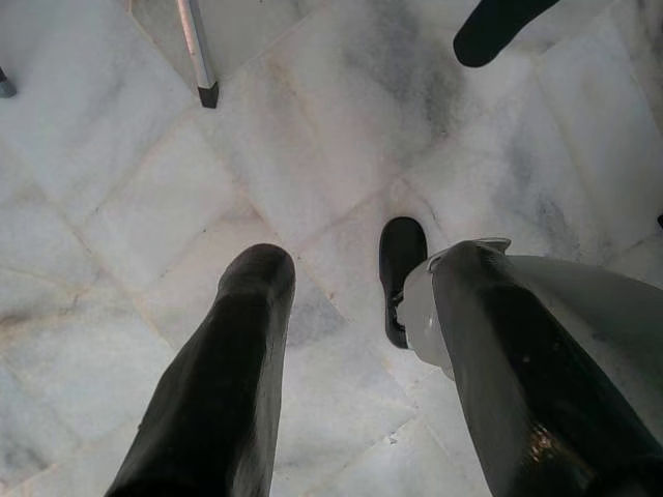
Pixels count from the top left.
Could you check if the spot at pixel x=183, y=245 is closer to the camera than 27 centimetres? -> no
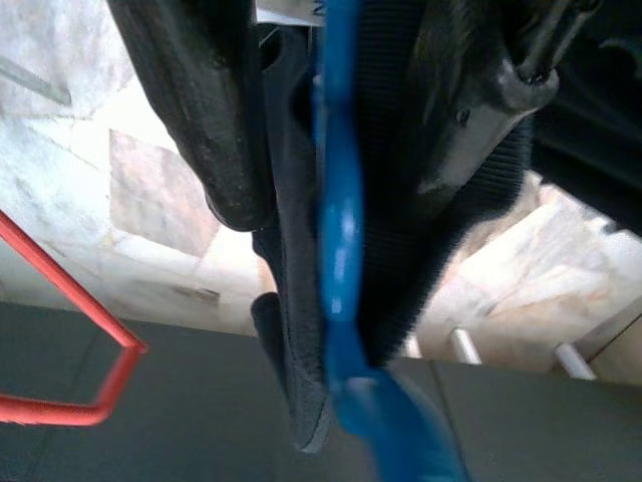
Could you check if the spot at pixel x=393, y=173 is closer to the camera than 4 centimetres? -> no
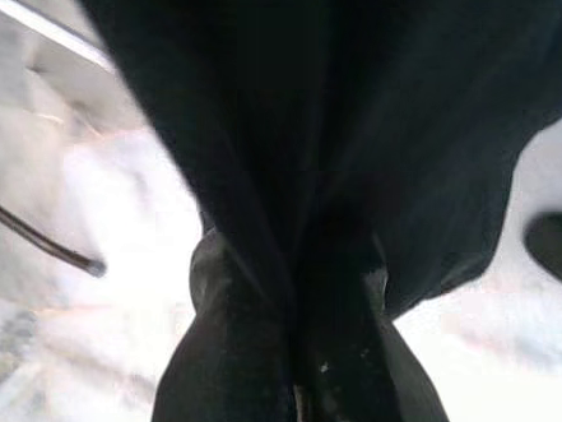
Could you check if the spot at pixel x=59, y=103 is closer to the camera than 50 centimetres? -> no
